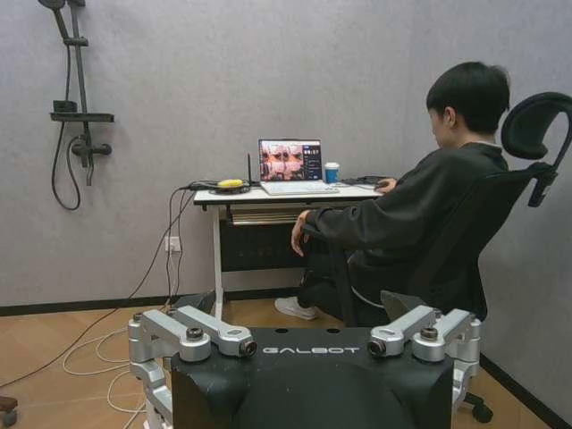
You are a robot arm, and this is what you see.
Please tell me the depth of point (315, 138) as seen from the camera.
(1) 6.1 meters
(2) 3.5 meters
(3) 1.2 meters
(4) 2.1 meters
(4)
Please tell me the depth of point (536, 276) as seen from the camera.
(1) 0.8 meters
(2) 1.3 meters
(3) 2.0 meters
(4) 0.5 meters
(2)
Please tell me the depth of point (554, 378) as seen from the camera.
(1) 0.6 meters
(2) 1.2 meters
(2)
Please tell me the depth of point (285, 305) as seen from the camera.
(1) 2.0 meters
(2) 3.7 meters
(1)
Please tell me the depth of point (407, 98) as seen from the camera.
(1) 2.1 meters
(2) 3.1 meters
(1)
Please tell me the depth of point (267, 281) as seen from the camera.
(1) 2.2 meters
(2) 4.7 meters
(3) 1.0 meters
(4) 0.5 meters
(1)
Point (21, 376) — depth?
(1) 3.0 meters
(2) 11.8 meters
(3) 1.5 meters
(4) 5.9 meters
(3)
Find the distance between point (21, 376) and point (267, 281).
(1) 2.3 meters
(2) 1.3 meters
(2)
